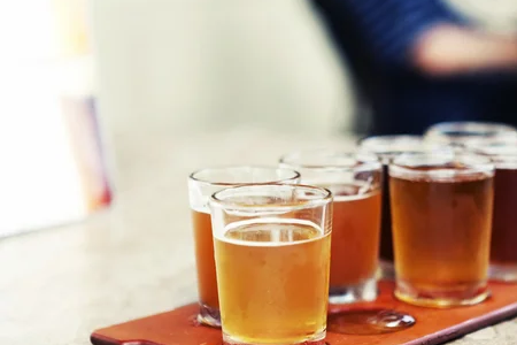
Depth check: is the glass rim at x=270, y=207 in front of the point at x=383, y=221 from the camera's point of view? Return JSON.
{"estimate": true}
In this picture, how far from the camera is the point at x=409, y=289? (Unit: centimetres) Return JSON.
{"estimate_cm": 87.9}
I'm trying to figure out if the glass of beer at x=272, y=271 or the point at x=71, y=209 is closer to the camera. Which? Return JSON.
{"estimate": "glass of beer at x=272, y=271"}
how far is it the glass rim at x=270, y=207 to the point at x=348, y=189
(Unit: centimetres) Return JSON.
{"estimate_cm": 12.2}
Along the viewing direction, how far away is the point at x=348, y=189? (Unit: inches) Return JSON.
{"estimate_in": 34.5}
